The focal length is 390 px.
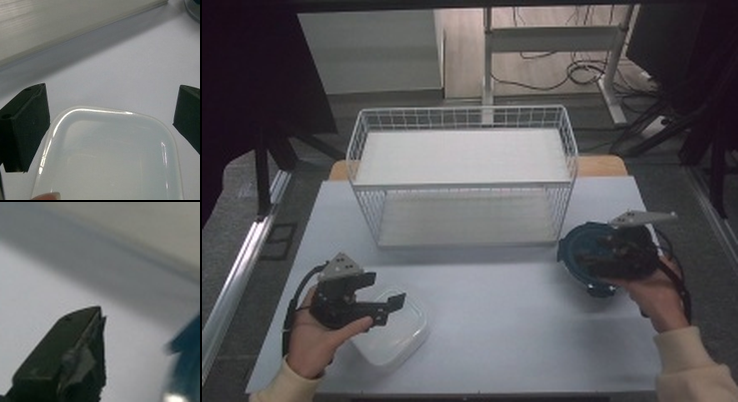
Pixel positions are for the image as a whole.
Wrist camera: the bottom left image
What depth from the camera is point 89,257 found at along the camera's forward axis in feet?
0.98

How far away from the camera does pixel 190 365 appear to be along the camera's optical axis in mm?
157

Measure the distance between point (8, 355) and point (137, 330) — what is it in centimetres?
8.7

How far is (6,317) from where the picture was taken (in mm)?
289

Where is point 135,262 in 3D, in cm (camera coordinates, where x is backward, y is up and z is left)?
(-28.5, 2.9, -2.7)

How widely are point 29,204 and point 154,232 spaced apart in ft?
0.40

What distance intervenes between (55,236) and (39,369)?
253 mm

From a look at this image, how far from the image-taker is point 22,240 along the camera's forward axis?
1.067 ft

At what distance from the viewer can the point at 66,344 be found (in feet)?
0.27

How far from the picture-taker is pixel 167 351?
24.1cm

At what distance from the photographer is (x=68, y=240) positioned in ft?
1.03

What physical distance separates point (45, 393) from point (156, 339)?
18.3cm

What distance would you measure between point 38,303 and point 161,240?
0.325 ft

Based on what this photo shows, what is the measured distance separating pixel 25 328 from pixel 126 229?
100mm

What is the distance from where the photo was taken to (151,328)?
0.25 metres

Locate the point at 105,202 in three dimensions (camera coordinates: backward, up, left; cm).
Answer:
(-30.5, 7.7, -0.5)

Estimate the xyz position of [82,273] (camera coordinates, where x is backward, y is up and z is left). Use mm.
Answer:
(-292, 21, 11)

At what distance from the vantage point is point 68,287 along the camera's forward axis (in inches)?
11.35
